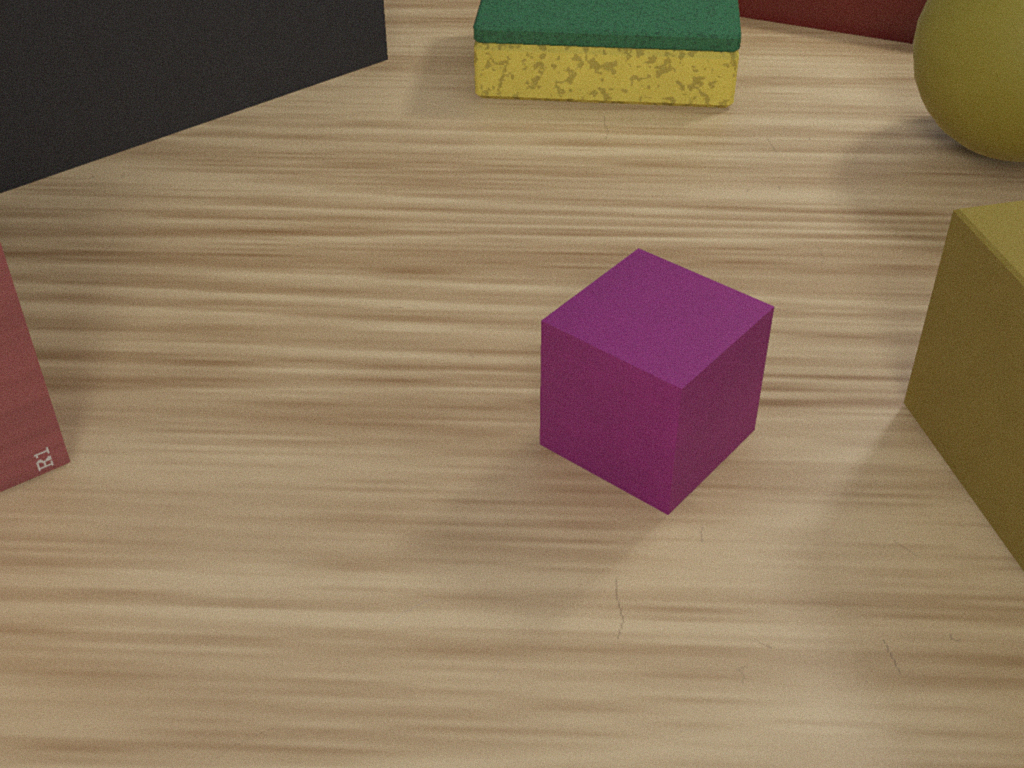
how far apart the cube at (652, 377) and the surface at (645, 0)
Around 20.9 cm
how far between the surface at (1013, 155) and the surface at (515, 87)
Around 15.7 cm
Estimate the distance between the camera and the surface at (892, 465).
Around 28.0 cm
Which one is more distant from the lens: the cube at (652, 377) or the surface at (686, 40)?
The surface at (686, 40)
How far into the scene is the surface at (642, 260), counting from the camera?
Around 28.0 cm
